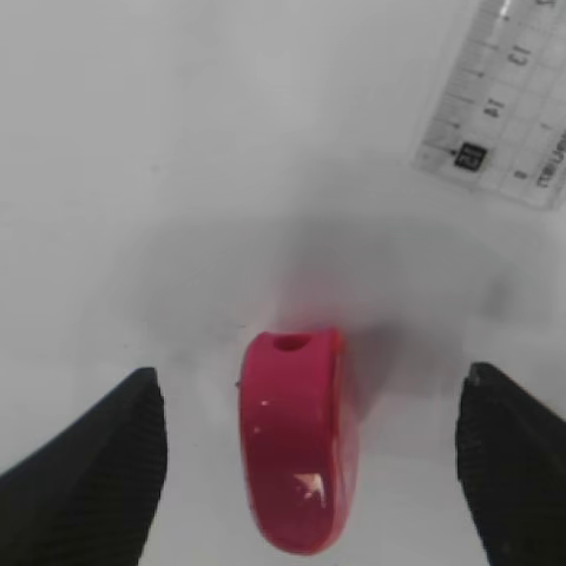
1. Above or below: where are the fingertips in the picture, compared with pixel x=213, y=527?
The fingertips appear above pixel x=213, y=527 in the picture.
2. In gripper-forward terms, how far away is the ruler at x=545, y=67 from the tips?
That'd be 1.3 cm.
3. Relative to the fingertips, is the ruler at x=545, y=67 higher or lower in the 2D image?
The ruler at x=545, y=67 is higher in the 2D image.
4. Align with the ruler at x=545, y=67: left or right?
Right, I think.
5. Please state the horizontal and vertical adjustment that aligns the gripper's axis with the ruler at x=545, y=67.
Shift 4.5 cm right and 6.1 cm up.
